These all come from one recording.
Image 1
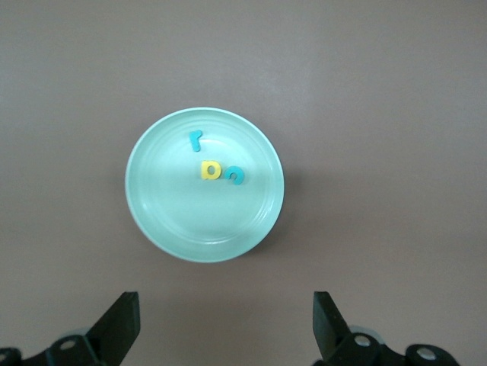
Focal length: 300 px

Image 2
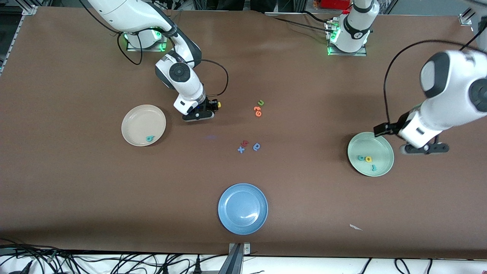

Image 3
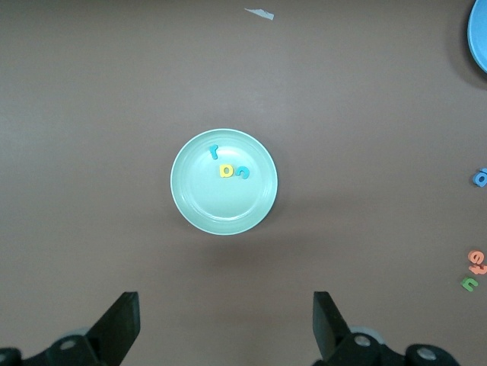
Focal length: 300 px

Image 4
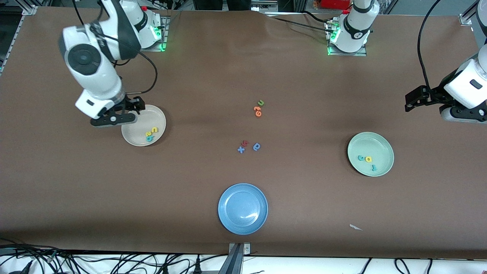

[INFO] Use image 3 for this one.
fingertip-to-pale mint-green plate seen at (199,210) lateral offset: Left 7.9 cm
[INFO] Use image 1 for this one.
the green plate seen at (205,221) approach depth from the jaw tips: 23.2 cm
